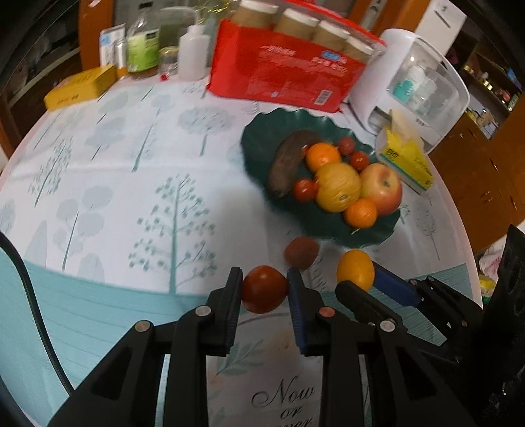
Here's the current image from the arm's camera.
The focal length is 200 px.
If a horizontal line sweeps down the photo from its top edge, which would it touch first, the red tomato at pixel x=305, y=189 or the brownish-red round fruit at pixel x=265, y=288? the red tomato
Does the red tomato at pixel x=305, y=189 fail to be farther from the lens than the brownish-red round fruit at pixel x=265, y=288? no
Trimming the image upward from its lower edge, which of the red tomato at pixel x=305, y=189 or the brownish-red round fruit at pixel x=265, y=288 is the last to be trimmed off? the red tomato
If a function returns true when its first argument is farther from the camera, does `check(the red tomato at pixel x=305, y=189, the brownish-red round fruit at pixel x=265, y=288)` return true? yes
